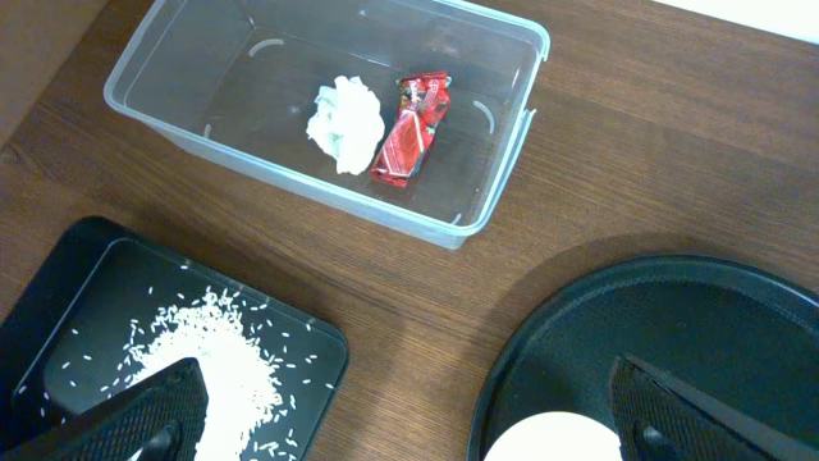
The shallow black tray @ (700, 314) lies roughly thirty-six centimetres from the fingertips.
Relative to the gripper, the red snack wrapper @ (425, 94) is on the right.
The left/right displacement of the tissue @ (346, 126) relative to the tool tip is six centimetres to the left.
Ignoring sideways offset, the red snack wrapper is ahead of the fingertips along the approach axis by thirty-four centimetres.
